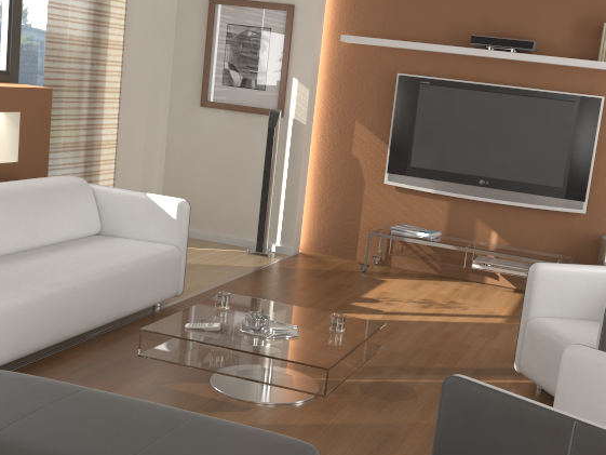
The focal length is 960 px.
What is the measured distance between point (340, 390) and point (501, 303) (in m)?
2.62

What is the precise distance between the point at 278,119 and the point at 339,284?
1.47 m

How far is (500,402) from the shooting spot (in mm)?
2777

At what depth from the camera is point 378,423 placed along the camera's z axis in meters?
4.27

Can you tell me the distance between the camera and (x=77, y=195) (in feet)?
19.0

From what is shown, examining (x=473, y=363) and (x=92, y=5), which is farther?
(x=92, y=5)

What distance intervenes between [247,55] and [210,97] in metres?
0.48

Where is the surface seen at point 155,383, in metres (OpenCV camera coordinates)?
(-0.69, 0.73, 4.49)

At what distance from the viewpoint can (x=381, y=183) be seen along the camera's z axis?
307 inches

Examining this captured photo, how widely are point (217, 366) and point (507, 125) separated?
12.7 feet

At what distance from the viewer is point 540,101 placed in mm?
7199

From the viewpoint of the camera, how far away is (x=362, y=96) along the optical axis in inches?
306

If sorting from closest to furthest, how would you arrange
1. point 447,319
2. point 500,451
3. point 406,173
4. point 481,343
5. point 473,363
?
point 500,451 < point 473,363 < point 481,343 < point 447,319 < point 406,173

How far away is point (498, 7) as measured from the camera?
731 centimetres

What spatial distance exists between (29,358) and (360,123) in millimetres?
3903

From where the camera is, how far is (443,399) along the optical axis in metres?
2.93

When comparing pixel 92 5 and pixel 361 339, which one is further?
pixel 92 5

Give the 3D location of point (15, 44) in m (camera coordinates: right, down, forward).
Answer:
(-1.90, -1.20, 6.45)

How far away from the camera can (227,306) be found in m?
4.78

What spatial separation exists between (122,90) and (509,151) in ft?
9.82

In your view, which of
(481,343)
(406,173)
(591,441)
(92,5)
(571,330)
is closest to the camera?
(591,441)

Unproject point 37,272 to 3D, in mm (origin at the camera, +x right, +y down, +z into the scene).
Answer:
(-1311, 226, 4779)
